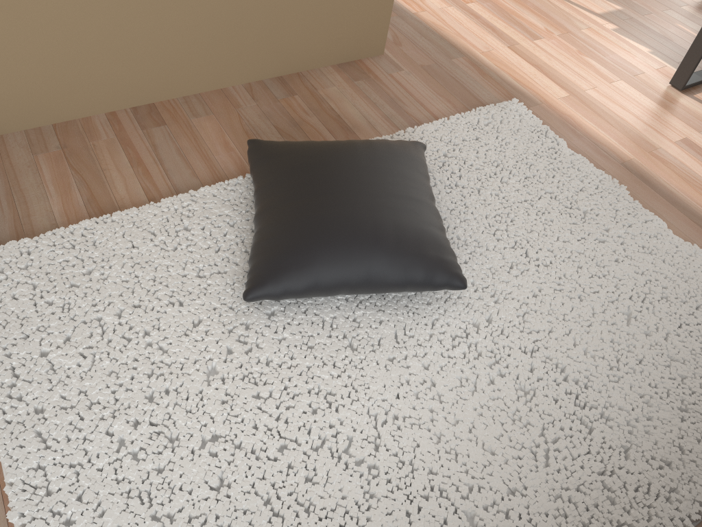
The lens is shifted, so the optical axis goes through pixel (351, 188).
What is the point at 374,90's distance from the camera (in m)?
2.43

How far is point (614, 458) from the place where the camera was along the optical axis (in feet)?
4.56

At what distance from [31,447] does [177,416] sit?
29 cm

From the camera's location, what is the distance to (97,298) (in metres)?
1.51

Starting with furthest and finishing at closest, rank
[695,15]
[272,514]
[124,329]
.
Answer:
[695,15]
[124,329]
[272,514]

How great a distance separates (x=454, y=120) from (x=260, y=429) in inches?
54.1

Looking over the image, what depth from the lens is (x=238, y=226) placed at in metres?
1.76

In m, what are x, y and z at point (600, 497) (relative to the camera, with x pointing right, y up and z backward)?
(0.55, -0.68, -1.32)

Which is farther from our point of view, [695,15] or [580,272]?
[695,15]

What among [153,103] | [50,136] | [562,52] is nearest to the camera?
[50,136]

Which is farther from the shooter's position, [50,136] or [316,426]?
[50,136]

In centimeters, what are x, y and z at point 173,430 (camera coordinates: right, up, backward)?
(-38, -52, -130)

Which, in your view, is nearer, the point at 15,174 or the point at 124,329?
the point at 124,329

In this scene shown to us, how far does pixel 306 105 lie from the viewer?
2288mm

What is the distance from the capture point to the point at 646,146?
2.39 meters

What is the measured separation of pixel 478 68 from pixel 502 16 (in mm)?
575

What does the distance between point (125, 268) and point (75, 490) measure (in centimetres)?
56

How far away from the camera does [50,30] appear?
1818 mm

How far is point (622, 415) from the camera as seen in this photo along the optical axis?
1.47 metres

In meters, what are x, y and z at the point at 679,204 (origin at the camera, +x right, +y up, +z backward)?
(1.17, -0.06, -2.15)

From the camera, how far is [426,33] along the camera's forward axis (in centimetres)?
283

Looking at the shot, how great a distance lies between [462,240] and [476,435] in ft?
1.98

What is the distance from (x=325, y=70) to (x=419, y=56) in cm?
46
